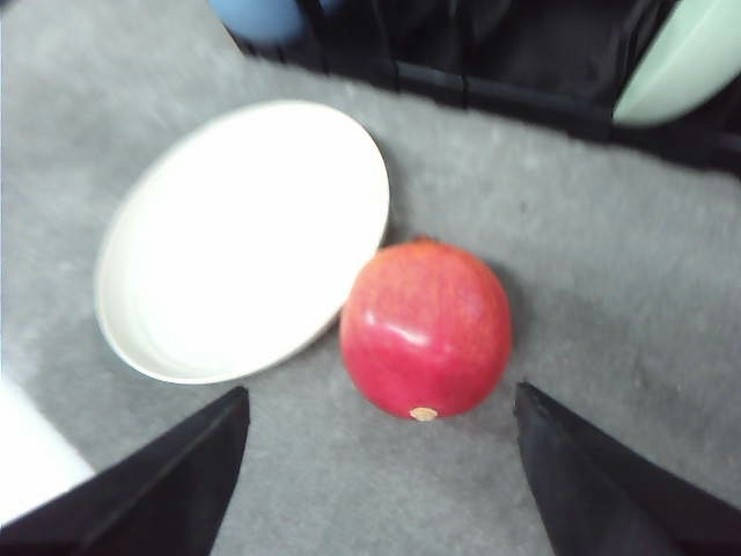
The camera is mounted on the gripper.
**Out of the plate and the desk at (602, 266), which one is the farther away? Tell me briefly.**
I think the plate.

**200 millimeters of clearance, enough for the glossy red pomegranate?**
yep

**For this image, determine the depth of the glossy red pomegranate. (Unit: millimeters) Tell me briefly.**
The glossy red pomegranate sits about 205 millimeters away.

